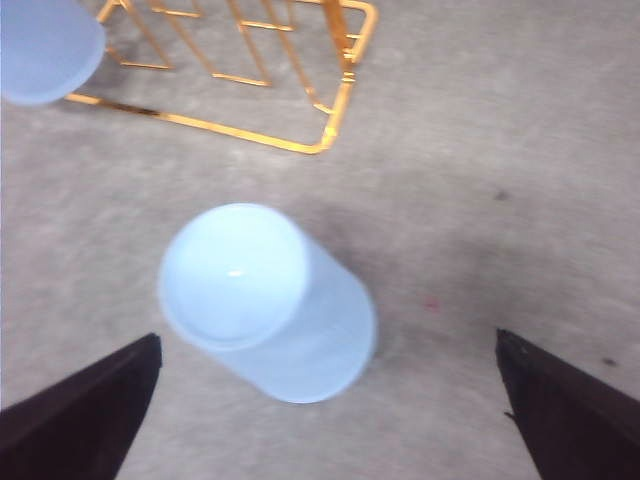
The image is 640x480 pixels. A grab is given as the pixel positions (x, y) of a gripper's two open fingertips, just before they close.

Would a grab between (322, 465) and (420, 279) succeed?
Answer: No

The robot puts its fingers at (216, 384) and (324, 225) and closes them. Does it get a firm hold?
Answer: Yes

